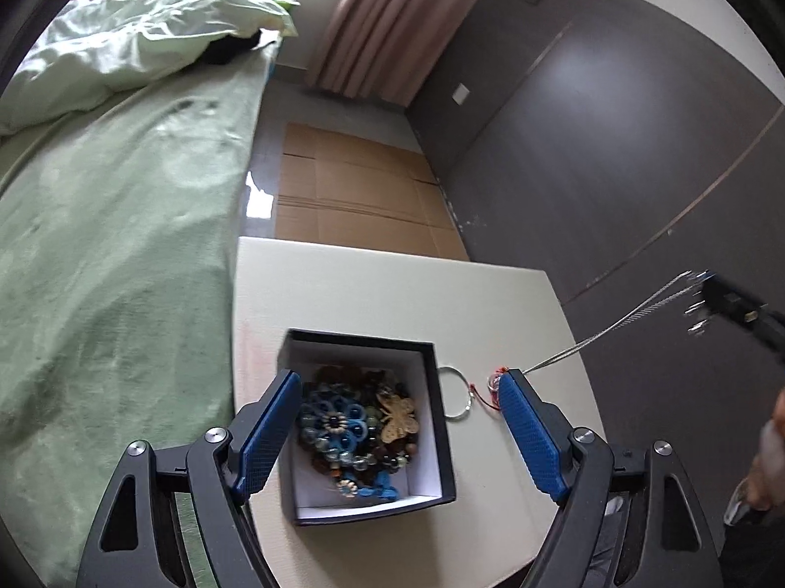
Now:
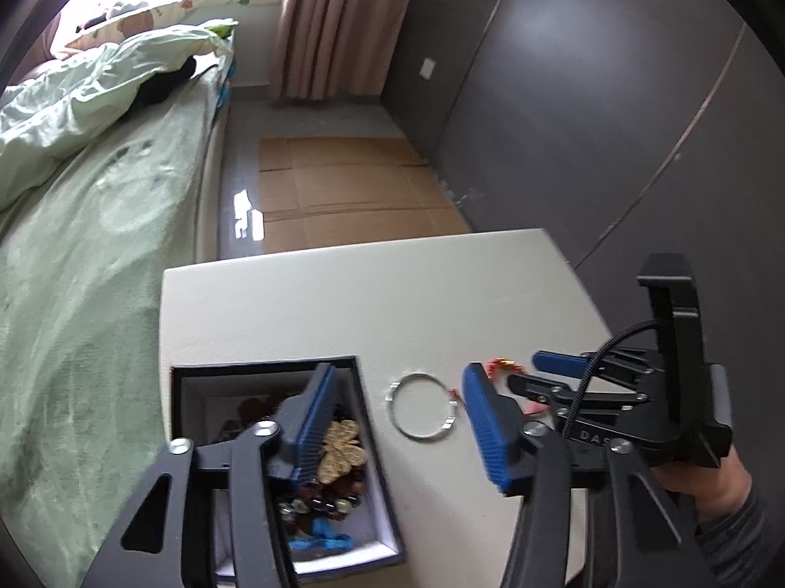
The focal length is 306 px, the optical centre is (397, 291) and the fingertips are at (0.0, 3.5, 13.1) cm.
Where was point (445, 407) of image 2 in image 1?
[466, 397]
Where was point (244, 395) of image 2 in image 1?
[322, 362]
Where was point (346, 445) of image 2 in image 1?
[406, 416]
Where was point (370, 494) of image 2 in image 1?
[418, 457]
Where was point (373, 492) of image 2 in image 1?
[424, 455]
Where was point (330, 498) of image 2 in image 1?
[392, 454]
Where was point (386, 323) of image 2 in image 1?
[427, 324]
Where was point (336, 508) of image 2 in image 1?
[397, 463]
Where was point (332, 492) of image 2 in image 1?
[390, 450]
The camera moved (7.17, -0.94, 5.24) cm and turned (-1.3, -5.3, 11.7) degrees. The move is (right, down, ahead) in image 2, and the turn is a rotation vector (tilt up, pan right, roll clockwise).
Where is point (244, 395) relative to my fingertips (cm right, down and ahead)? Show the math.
Same point in image 1: (322, 362)
Lens distortion: too large to triangulate
Depth ≈ 16.4 cm
Right of the camera ≈ -9.4 cm
Down from the camera ≈ 6.4 cm
Offset = (right, down, depth) - fingertips = (-9.4, 6.4, 16.4) - (0.0, 3.5, 13.1) = (-9.4, 2.9, 3.3) cm
If I closed now, would that point be between the fingertips? no
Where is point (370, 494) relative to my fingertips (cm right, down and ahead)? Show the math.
Same point in image 1: (418, 457)
Lens distortion: too large to triangulate
Depth ≈ 14.1 cm
Right of the camera ≈ -1.5 cm
Down from the camera ≈ 11.2 cm
Offset = (right, down, depth) - fingertips = (-1.5, 11.2, 14.1) - (0.0, 3.5, 13.1) = (-1.5, 7.7, 1.0) cm
If I closed now, would that point be between the fingertips? no
